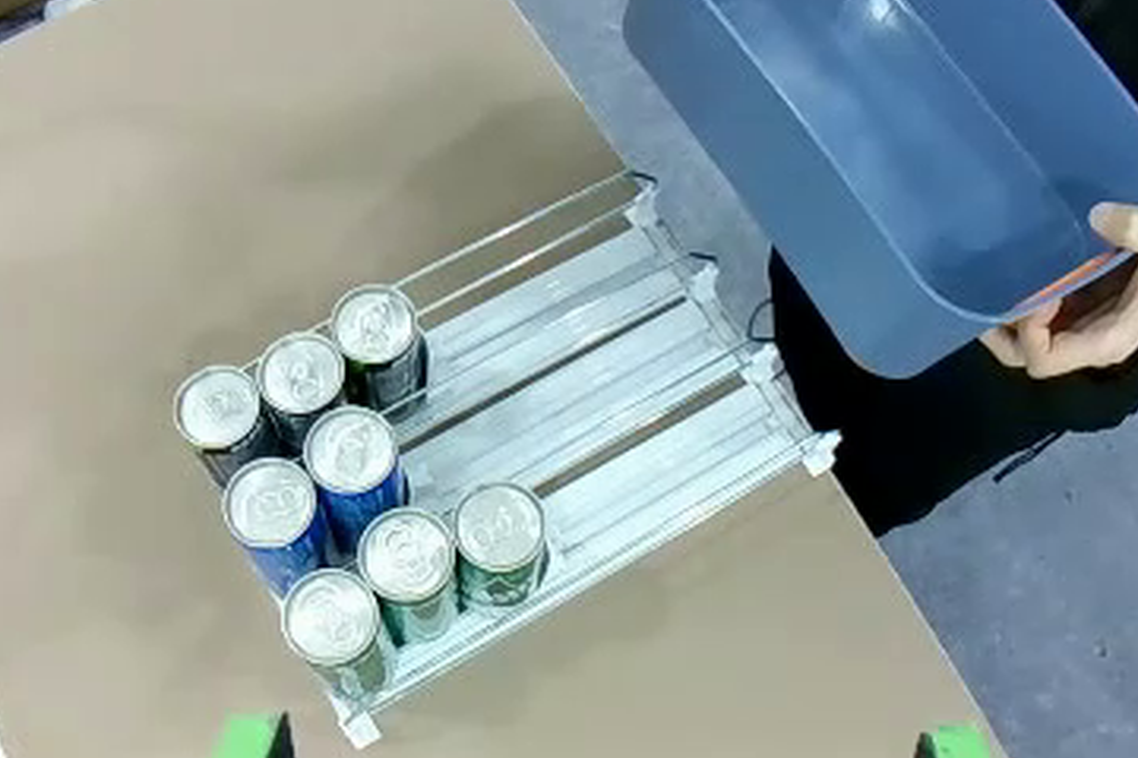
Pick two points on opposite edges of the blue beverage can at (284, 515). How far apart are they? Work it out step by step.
Actual size: about 4.7 cm
Opposite edges: (243, 544), (314, 496)
Size in the image = sqrt((314 - 243)^2 + (544 - 496)^2) = 86 px
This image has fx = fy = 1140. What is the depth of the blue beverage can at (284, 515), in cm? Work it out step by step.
Depth = focal length * actual size / size in the image = 1140 * 4.7 / 86 = 62.3 cm
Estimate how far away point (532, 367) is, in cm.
79.4
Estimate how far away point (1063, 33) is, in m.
0.552
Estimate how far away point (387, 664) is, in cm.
67.8
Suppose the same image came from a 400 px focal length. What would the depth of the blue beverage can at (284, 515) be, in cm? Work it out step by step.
Depth = focal length * actual size / size in the image = 400 * 4.7 / 86 = 21.9 cm
